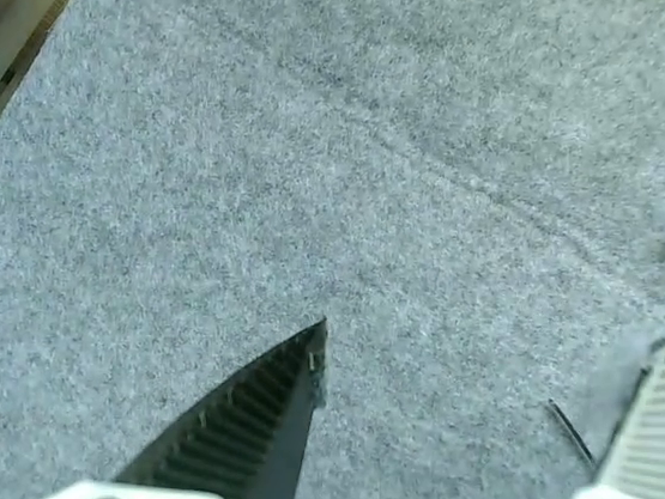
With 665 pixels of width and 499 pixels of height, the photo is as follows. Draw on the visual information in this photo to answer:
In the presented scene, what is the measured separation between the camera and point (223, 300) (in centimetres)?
21.2

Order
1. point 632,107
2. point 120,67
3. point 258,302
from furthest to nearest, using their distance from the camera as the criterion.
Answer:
point 120,67
point 258,302
point 632,107

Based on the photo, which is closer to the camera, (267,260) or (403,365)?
(403,365)

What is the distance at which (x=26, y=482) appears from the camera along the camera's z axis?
0.746 feet

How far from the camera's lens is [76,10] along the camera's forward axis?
25.5 centimetres

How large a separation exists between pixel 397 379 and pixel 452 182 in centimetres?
7.2

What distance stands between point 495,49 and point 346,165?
0.067m

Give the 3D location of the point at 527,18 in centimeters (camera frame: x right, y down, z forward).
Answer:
(6.9, -8.1, 19.1)

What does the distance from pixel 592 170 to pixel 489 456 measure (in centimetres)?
10.0

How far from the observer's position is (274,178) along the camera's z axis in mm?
212

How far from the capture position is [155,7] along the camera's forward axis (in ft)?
0.792

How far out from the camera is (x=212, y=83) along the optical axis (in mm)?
227

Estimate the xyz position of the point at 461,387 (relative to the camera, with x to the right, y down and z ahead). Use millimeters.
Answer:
(44, 46, 181)

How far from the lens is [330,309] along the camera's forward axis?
19.9 cm

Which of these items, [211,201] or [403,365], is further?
[211,201]

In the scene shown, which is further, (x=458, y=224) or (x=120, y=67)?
(x=120, y=67)

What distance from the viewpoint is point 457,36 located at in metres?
0.198

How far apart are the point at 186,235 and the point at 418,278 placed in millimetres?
96

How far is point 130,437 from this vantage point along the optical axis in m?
0.215

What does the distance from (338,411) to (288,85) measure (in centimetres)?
12.7

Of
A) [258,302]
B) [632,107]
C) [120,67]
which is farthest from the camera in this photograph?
[120,67]

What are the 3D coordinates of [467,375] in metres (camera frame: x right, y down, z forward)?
(0.046, 0.042, 0.181)

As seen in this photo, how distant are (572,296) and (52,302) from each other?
0.208m
